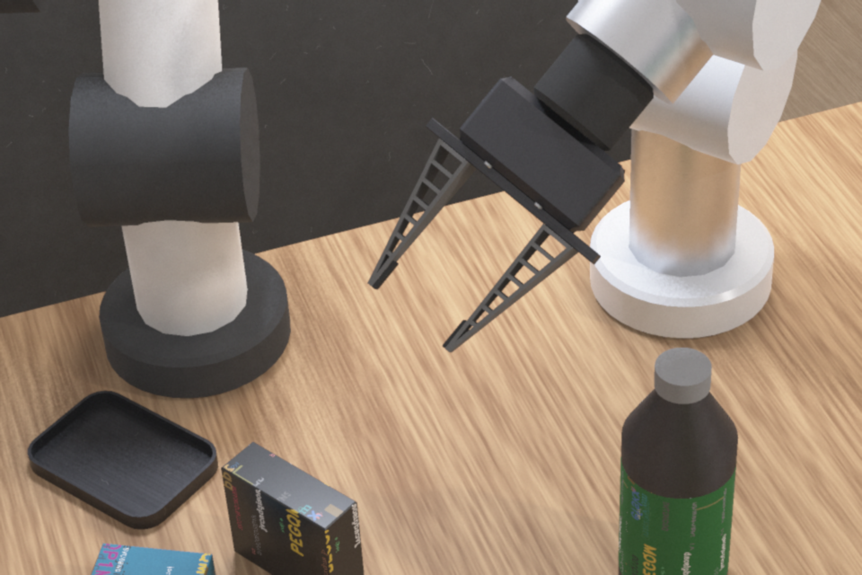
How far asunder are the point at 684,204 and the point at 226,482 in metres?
0.348

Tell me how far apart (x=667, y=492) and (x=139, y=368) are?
38.5 centimetres

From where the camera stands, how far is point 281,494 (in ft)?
3.653

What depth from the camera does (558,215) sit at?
1010 millimetres

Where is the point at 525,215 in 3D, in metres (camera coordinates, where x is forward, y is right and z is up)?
(1.415, 0.068, 0.052)

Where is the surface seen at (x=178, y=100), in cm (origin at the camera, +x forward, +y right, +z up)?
(118.5, -15.2, 11.3)

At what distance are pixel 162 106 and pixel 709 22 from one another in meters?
0.363

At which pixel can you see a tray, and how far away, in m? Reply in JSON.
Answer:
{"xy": [123, 459], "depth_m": 1.239}

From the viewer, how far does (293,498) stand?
3.645 feet

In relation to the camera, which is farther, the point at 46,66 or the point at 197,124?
the point at 46,66

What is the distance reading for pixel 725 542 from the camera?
1101 millimetres

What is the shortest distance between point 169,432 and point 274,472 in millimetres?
150

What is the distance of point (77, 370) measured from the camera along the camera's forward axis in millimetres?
1309

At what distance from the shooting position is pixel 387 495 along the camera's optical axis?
47.60 inches

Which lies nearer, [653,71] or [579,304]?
[653,71]

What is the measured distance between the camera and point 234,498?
3.745 feet

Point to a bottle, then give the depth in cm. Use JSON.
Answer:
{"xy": [677, 474], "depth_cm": 104.9}

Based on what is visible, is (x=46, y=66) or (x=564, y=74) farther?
(x=46, y=66)

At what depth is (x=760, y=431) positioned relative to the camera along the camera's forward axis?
123.7cm
